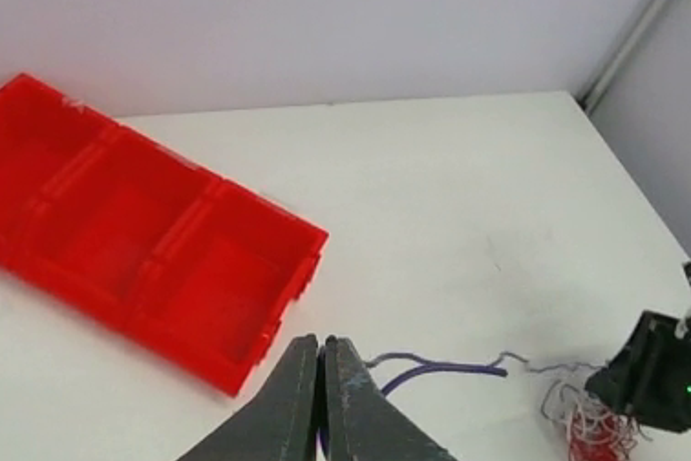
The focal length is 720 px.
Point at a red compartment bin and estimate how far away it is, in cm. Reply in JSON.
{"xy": [169, 253], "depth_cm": 64.8}
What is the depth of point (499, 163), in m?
0.958
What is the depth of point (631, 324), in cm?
84.4
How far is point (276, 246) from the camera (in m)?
0.736
